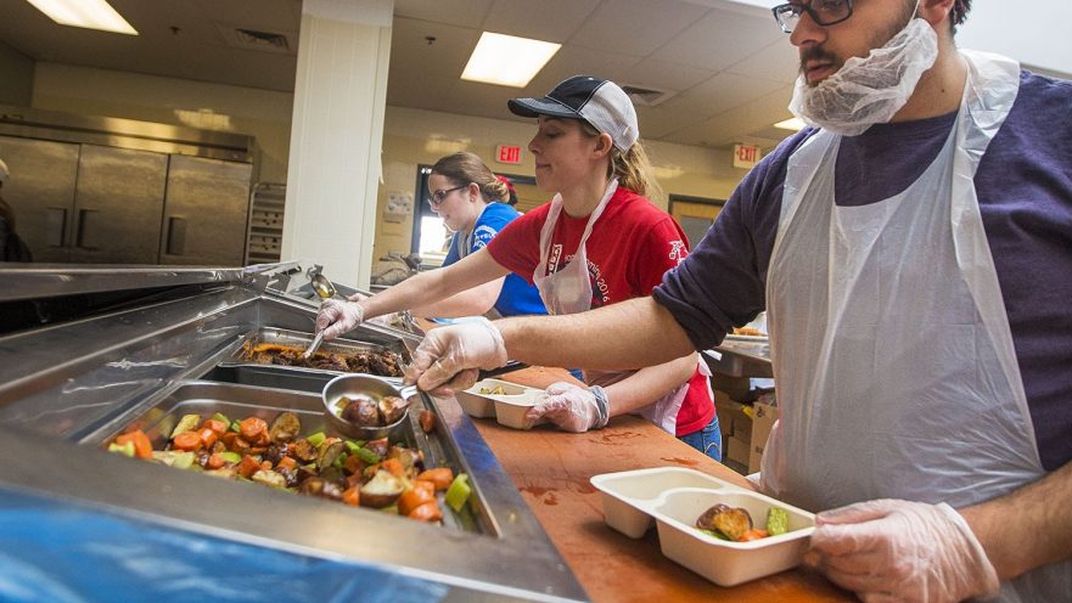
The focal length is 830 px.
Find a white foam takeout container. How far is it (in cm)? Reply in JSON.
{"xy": [684, 511], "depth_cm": 86.5}
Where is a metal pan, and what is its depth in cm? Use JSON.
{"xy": [312, 421], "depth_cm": 107.6}
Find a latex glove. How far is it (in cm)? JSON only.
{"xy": [902, 556], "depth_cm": 72.4}
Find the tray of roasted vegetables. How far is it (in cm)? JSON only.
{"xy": [304, 460], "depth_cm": 90.6}
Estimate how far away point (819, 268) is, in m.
0.975
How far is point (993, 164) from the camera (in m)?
0.896
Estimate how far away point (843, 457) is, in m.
0.909
